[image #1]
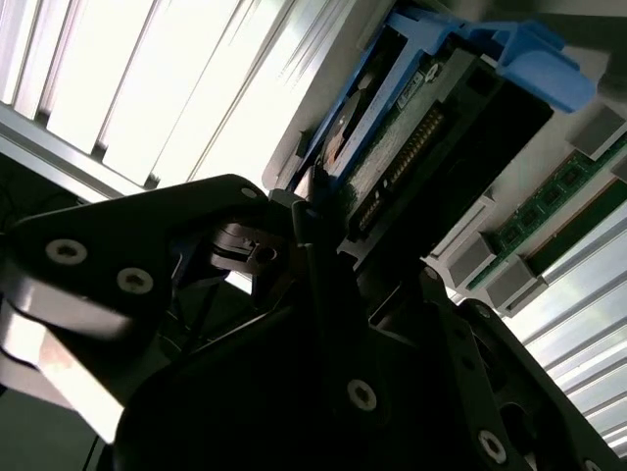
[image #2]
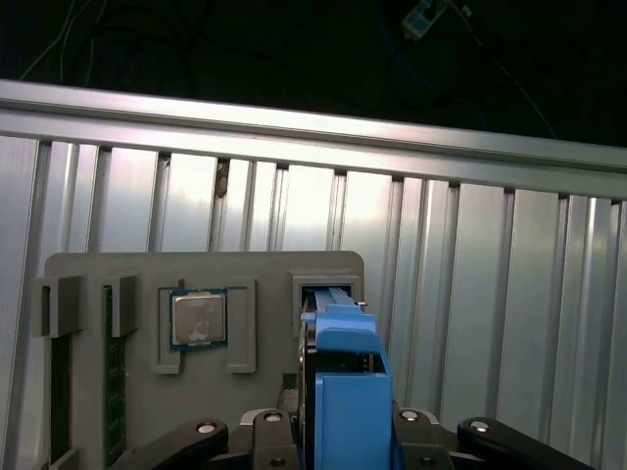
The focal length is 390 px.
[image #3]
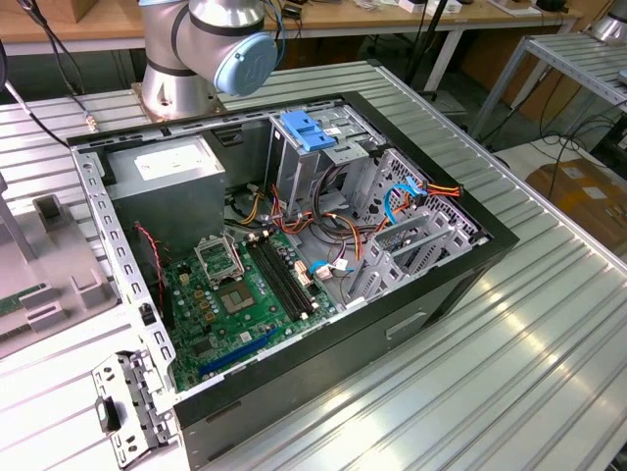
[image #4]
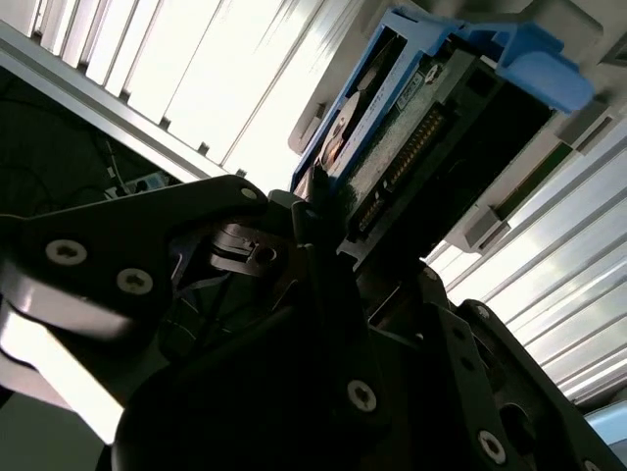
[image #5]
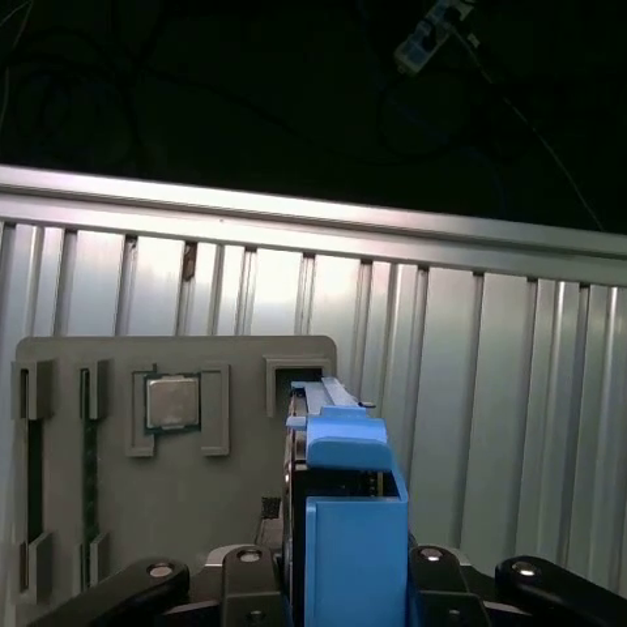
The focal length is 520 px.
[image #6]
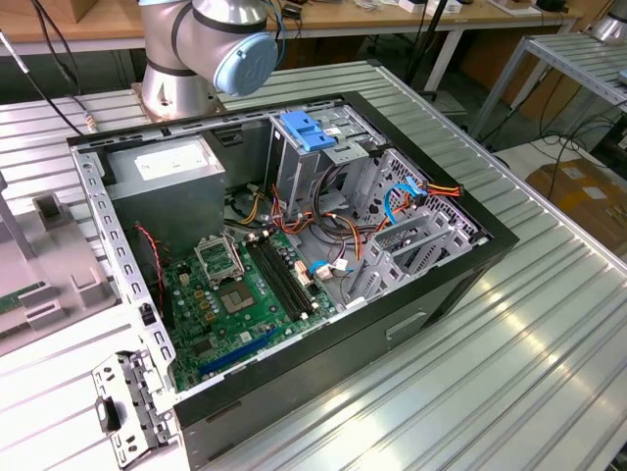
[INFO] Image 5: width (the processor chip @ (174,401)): 0.032 m
